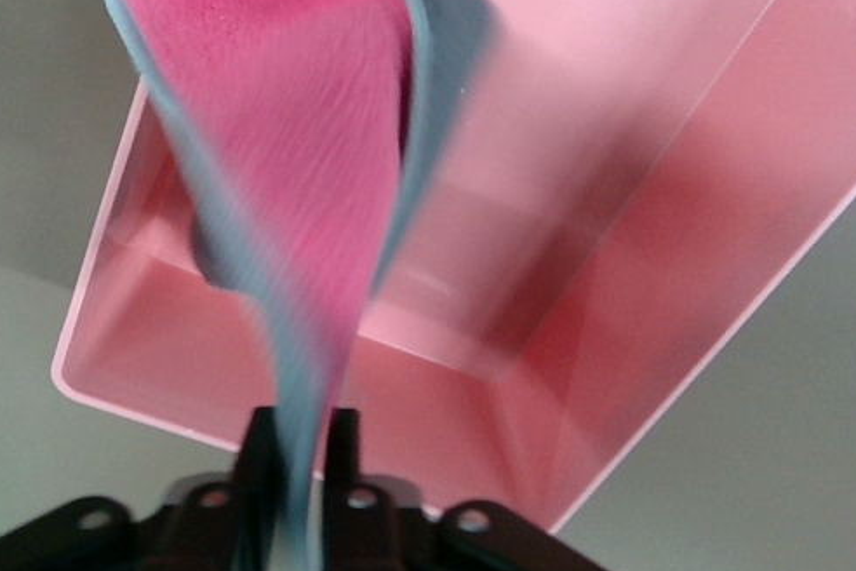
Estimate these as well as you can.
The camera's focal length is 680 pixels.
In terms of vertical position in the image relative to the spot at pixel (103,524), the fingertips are further up.
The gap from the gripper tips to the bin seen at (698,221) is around 21.7 cm.
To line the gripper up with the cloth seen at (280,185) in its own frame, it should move 0.8 cm to the left and 6.3 cm up.
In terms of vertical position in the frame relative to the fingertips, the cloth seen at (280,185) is further up.
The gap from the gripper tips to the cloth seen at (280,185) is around 6.6 cm.
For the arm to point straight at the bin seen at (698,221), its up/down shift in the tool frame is 3.6 cm up.
